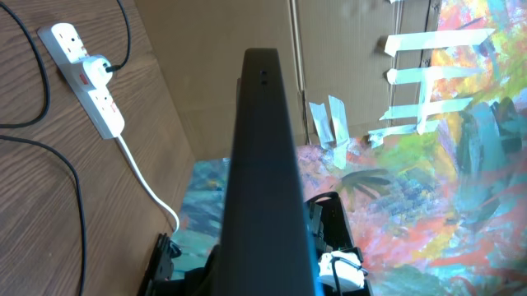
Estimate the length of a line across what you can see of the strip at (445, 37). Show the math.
Real size ≈ 33.7 cm
Endpoints: (385, 46), (492, 31)
Size in pixels = √((492 − 385)² + (46 − 31)²) = 108 px
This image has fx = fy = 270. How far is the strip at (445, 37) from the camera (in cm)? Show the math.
Depth = focal length × real size / size in pixels = 270 × 33.7 / 108 = 84.2 cm
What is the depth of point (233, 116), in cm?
95.8
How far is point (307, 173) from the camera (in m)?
1.118
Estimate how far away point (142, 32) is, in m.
0.777
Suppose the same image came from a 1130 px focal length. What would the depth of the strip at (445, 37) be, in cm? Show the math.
Depth = focal length × real size / size in pixels = 1130 × 33.7 / 108 = 352.6 cm
